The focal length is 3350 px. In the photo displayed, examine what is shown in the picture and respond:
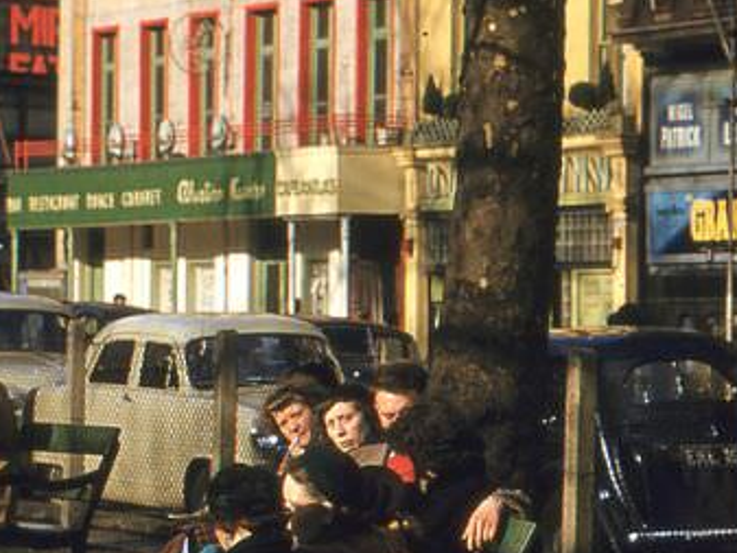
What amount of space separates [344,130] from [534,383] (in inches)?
1336

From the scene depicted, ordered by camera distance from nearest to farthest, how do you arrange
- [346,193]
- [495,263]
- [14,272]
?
[495,263]
[346,193]
[14,272]

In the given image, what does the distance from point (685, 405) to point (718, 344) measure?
591 millimetres

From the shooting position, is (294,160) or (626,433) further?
(294,160)

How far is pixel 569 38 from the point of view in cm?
4421

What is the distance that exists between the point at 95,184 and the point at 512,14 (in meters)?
40.7

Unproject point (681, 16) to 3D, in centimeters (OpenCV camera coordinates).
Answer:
(367, -306, 3940)

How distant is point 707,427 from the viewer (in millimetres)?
19781

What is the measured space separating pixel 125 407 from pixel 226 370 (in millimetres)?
4328

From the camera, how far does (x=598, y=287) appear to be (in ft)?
141

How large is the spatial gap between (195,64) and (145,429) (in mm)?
31571

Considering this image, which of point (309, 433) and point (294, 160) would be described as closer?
point (309, 433)

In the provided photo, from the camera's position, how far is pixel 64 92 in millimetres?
59898

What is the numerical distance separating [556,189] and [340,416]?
4.71m

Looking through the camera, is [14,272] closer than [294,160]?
No

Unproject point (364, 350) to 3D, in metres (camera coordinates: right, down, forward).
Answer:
(-0.03, 0.59, 26.50)

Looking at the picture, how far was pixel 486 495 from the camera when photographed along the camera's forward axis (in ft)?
35.7

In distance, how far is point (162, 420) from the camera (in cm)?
2358

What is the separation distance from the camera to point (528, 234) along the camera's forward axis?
15.6 metres

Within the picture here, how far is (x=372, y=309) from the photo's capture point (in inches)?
1927

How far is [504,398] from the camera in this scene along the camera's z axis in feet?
51.0

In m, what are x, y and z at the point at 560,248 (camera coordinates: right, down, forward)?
(2.51, -0.37, 43.68)

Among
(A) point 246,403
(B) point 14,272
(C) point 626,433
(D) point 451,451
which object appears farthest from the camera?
(B) point 14,272
